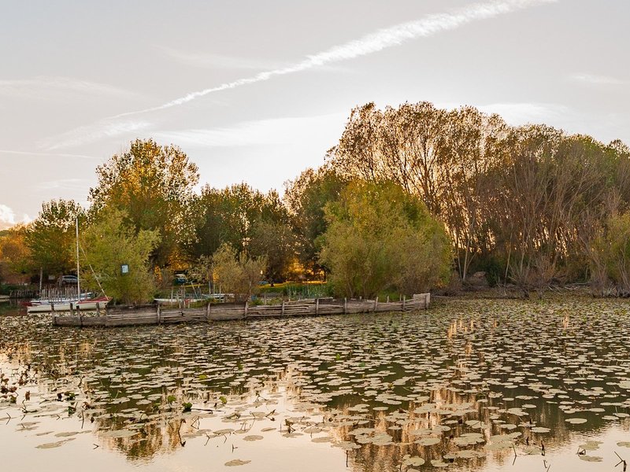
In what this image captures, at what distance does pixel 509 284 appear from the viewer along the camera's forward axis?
44506 millimetres

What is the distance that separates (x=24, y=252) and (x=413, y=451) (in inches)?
2922

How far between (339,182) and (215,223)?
34.0 feet

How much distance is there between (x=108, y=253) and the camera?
101 ft

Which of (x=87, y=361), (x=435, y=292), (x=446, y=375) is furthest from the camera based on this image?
(x=435, y=292)

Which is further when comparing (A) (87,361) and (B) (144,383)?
(A) (87,361)

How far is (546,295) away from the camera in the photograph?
38.4m

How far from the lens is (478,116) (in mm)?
43633

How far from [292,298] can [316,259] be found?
1619cm

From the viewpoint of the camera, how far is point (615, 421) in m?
8.13

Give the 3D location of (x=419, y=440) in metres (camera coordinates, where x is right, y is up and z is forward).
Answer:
(1.15, -2.23, 7.74)

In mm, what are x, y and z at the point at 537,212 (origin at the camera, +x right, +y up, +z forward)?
(13746, 1490, 42685)

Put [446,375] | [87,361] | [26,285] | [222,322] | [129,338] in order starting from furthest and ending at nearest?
[26,285], [222,322], [129,338], [87,361], [446,375]

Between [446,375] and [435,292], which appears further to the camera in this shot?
[435,292]

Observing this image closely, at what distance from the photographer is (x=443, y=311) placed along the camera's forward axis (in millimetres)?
28077

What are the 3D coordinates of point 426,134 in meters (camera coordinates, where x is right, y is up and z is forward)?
(7.06, 6.35, 44.45)

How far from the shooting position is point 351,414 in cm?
922

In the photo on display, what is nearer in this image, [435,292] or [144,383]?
[144,383]

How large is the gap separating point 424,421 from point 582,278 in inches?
1637

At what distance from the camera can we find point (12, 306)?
4636 centimetres

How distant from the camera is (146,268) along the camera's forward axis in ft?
104

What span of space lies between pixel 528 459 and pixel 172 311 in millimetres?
20206

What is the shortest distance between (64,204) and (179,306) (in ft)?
103
